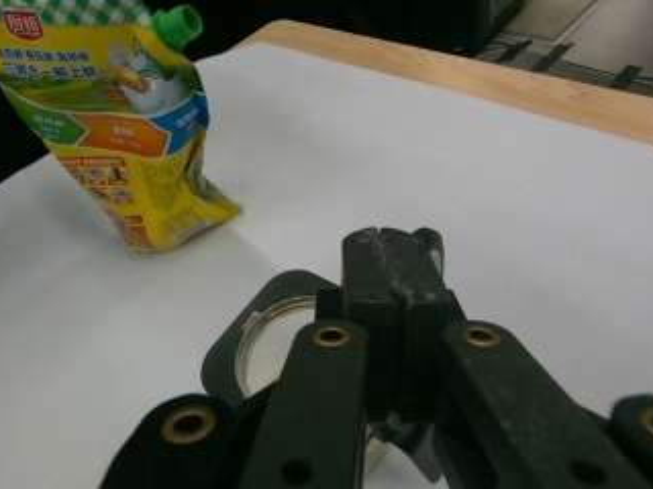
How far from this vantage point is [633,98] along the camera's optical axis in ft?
1.267

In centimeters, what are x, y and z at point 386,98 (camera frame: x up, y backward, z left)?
(14.6, -44.2, -6.1)

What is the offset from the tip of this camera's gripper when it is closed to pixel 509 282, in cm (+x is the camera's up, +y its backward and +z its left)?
(-1.8, -16.9, -10.4)

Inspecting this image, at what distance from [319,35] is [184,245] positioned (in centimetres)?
38.0

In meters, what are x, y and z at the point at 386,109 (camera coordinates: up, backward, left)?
(0.133, -0.432, -0.059)

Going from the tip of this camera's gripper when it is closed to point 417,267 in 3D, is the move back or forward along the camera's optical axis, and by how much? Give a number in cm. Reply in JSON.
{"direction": "back", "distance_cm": 2.1}

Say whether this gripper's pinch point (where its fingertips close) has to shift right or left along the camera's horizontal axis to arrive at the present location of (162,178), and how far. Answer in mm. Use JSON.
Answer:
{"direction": "left", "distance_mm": 125}

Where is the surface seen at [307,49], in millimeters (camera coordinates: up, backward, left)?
(257, -585, 25)

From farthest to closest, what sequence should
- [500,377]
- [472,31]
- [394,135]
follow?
[472,31] > [394,135] > [500,377]

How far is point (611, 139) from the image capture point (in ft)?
1.099

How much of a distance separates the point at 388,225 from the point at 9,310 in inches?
12.73

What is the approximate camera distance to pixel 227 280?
0.342 metres

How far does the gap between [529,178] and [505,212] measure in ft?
0.131

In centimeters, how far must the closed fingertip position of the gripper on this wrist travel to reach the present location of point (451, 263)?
20.2

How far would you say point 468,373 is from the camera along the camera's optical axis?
2.50 inches

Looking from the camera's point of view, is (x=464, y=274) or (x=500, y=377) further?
(x=464, y=274)

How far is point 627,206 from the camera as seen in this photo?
29.4 centimetres

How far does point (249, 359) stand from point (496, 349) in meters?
0.153

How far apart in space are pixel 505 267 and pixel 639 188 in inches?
4.59

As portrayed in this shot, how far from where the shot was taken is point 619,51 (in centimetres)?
146.9

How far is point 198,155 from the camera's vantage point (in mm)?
326

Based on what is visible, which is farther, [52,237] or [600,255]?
[52,237]

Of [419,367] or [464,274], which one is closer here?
[419,367]

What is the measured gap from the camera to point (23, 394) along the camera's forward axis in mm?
323

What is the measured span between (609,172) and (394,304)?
31.3 cm

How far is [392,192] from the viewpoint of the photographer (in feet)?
1.175

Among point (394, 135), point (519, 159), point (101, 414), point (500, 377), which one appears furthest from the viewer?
point (394, 135)
